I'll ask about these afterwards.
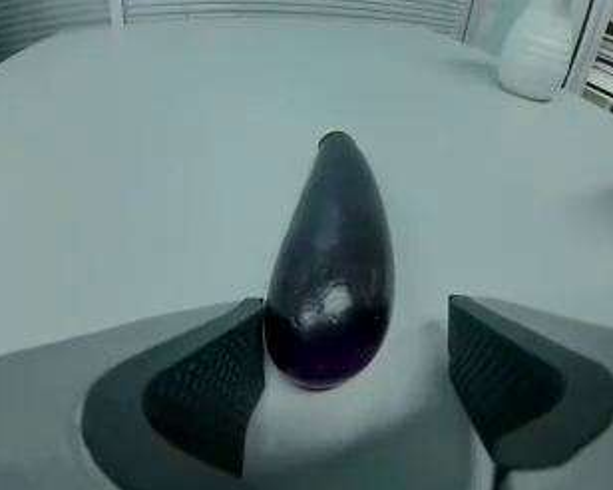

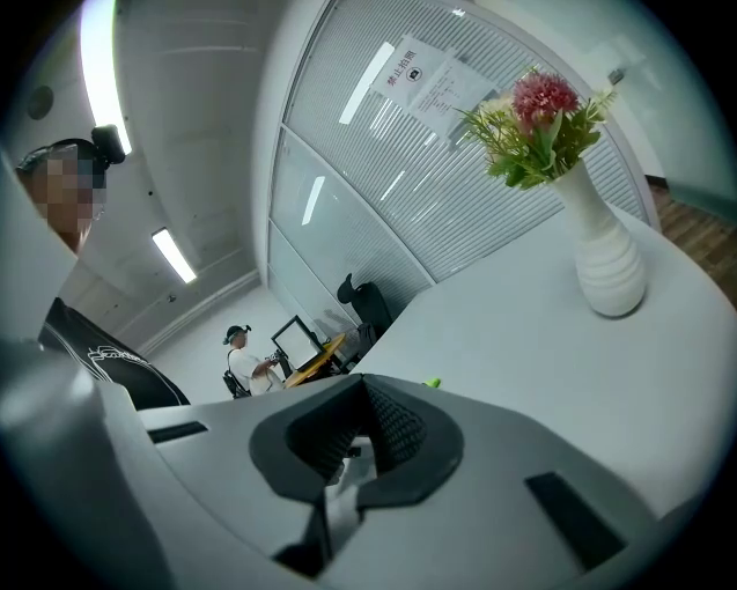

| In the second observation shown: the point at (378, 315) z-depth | 126cm |
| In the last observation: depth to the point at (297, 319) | 167cm |
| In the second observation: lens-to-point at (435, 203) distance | 77cm |
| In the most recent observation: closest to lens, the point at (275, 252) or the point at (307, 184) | the point at (307, 184) |
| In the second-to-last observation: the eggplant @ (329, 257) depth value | 10cm |
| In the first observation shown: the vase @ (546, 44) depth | 25cm |
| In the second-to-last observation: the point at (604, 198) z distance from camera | 17cm |
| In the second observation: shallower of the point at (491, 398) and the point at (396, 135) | the point at (491, 398) |
